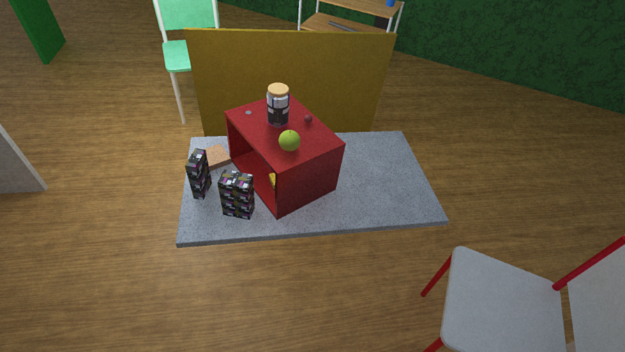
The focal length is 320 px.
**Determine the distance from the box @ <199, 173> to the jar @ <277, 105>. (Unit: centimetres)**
34.5 cm

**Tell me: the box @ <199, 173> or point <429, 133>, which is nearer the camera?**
the box @ <199, 173>

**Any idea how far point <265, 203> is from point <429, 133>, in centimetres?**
195.4 cm

